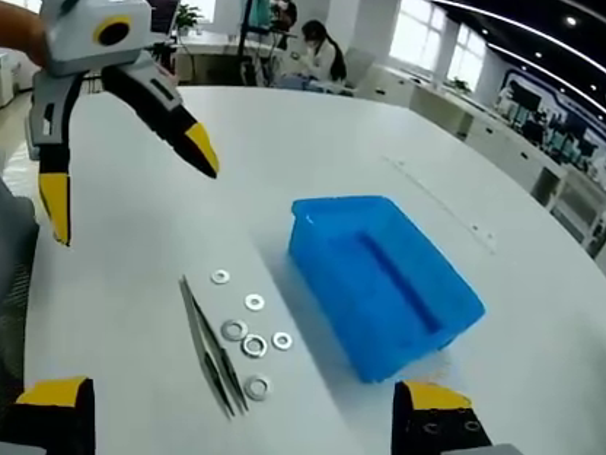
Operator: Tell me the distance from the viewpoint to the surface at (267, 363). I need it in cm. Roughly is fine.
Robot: 20 cm
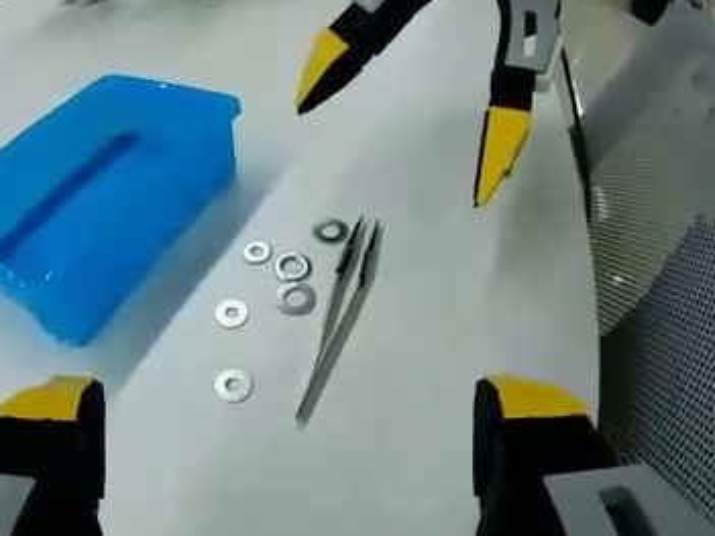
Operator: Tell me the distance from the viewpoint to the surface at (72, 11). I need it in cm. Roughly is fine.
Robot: 51 cm
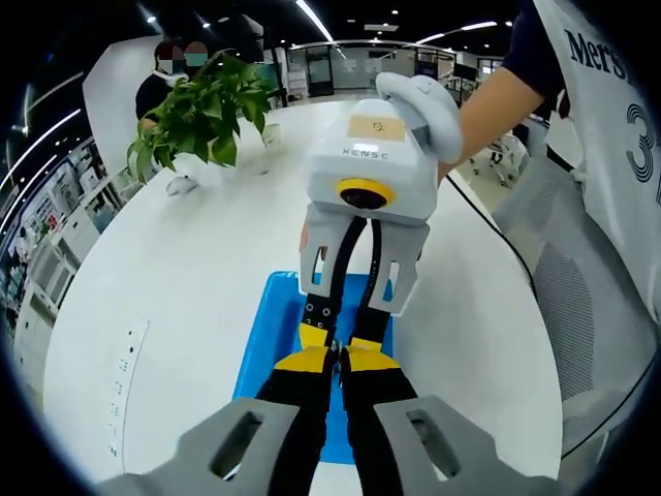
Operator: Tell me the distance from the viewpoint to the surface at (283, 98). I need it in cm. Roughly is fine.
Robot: 142 cm
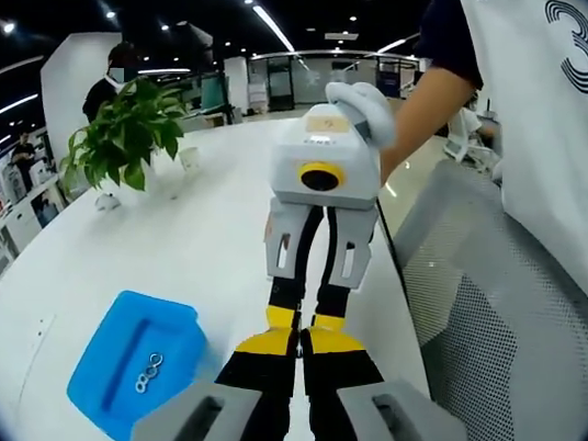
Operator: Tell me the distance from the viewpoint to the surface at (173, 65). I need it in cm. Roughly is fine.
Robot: 408 cm
